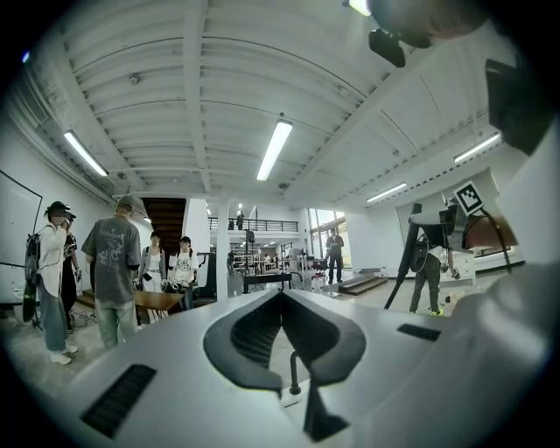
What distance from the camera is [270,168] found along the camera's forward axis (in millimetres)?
2035

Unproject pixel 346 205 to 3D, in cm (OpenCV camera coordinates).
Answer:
(241.8, -70.0, 444.4)

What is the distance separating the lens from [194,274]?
6.687ft

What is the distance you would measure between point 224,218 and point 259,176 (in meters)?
1.393

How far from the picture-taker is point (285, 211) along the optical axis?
19.471 feet

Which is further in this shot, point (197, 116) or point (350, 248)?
point (350, 248)

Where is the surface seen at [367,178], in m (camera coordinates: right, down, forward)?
(2.243, -1.175, 2.873)

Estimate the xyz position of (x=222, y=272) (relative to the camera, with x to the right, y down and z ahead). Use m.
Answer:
(-1.222, 1.046, 2.665)

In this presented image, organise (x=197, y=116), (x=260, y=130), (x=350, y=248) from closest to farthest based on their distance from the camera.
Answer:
(x=197, y=116) → (x=260, y=130) → (x=350, y=248)

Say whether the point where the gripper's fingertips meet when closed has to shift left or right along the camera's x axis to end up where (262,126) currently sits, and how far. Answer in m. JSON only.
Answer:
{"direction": "left", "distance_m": 0.242}

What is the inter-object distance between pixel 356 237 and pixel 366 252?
73.8 centimetres

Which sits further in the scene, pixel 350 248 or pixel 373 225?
pixel 350 248

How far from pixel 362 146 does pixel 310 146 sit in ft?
3.136

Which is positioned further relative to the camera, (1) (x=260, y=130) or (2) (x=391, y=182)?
(2) (x=391, y=182)

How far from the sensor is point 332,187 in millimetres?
3416

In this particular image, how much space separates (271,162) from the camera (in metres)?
1.889

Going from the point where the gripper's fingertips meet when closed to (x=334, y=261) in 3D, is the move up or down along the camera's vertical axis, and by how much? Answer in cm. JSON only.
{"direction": "down", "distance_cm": 113.7}

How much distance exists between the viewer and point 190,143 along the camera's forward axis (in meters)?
1.696

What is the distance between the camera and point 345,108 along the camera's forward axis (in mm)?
1261

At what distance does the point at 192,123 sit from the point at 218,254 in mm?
2435

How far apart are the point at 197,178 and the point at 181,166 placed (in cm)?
47.6

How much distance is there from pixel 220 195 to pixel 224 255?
4.707ft

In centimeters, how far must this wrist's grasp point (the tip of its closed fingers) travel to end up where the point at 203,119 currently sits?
216.0

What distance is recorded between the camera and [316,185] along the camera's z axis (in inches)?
126.67

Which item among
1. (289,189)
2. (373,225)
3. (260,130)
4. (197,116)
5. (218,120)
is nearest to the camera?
(197,116)

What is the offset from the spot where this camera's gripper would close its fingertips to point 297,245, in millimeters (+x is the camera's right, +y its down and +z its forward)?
(802, 880, 5713)

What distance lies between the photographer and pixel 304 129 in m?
1.663
